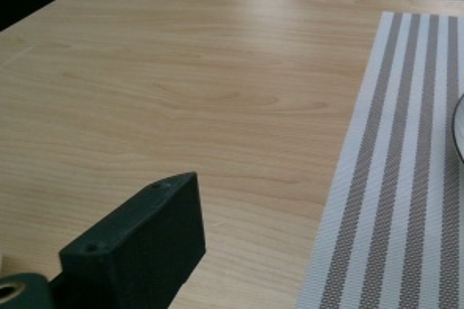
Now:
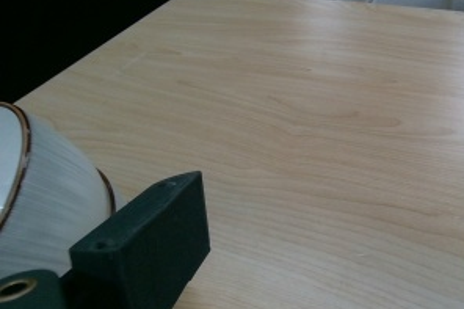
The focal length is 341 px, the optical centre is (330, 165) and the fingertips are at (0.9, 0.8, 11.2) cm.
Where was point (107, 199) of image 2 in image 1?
out of view
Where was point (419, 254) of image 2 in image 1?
[272, 219]
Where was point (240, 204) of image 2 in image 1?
[107, 188]
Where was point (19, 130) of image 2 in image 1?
out of view
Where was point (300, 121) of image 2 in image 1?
[181, 105]
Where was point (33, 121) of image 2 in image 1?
out of view
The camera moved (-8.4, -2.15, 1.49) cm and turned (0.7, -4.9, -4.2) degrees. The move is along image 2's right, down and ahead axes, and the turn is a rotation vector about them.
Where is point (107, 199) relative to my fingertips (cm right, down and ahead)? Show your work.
Match in image 1: out of view, so can't triangulate
Estimated depth ≈ 15.2 cm
Right of the camera = (x - centre x) * depth / focal length = (107 - 330) * 15.2 / 341 = -9.9 cm
Down from the camera = (y - centre y) * depth / focal length = (199 - 165) * 15.2 / 341 = 1.5 cm
From the fingertips = (right, down, depth) - fingertips = (-9.9, 1.5, 15.2) - (0.9, 0.8, 11.2) = (-10.8, 0.7, 4.0) cm
Between the fingers? no
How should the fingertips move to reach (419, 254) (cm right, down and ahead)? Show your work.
Match in image 1: (272, 219)
Lens distortion: small
Without the rotation = (272, 219) rotated by (-0.7, 4.9, 4.2) degrees = (298, 219)
Disparity in x = 298 - 419 = -121 px
Pixels from centre = 298 - 330 = -32 px
Depth = (focal length * move right - pixels from centre * move ahead) / disparity = (341 * (-8.4) - (-32) * 1.49) / (-121) = (-2864.4 - (-47.68)) / (-121) = -2816.72 / (-121) = 23.3 cm
Right of the camera = (x - centre x) * depth / focal length = (419 - 330) * 23.3 / 341 = 6.1 cm
Down from the camera = (y - centre y) * depth / focal length = (254 - 165) * 23.3 / 341 = 6.1 cm
From the fingertips = (right, down, depth) - fingertips = (6.1, 6.1, 23.3) - (0.9, 0.8, 11.2) = (5.2, 5.3, 12.1) cm
Between the fingers? no
